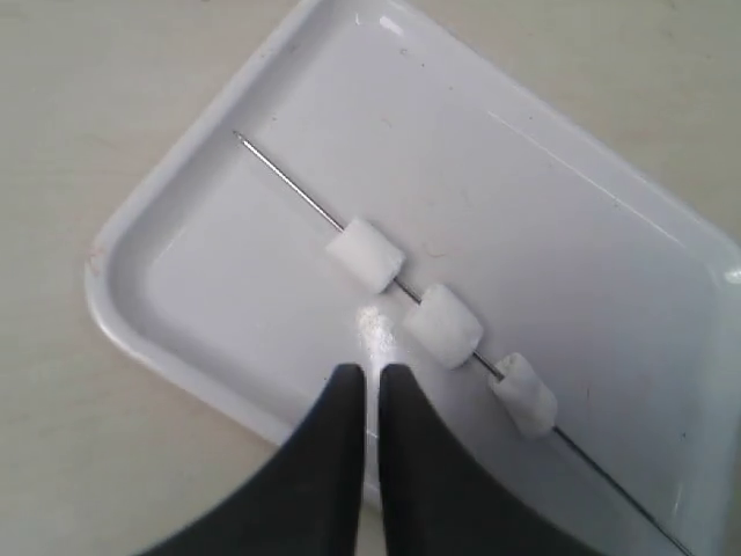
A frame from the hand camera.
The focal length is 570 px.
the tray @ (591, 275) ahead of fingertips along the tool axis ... 5 inches.
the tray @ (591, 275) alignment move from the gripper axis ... 4 inches right, then 1 inch down.
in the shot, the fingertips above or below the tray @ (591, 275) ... Below.
